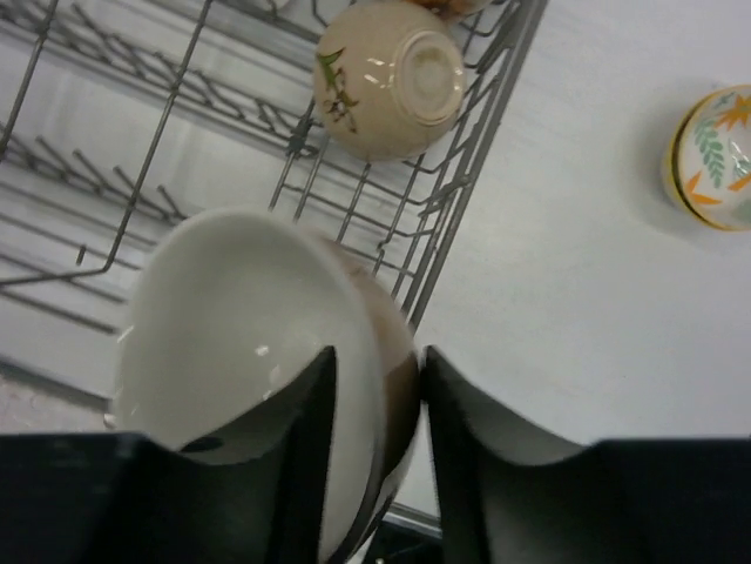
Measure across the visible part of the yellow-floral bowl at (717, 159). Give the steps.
True size ≈ 10.6 cm
Edges: (706, 96), (706, 225)
Size in the image = 225 - 96 = 129 px
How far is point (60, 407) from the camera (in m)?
0.418
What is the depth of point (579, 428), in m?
0.472
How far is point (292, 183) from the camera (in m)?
0.408
